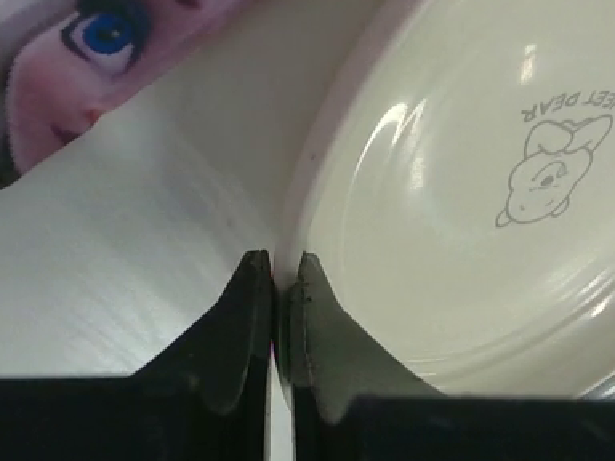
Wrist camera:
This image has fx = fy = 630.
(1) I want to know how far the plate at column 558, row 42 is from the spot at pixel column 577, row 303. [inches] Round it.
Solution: 4in.
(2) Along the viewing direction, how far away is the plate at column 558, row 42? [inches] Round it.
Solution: 6in.
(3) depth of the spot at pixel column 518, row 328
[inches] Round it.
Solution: 9in.
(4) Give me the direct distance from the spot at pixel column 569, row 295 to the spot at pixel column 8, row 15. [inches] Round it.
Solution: 8in.
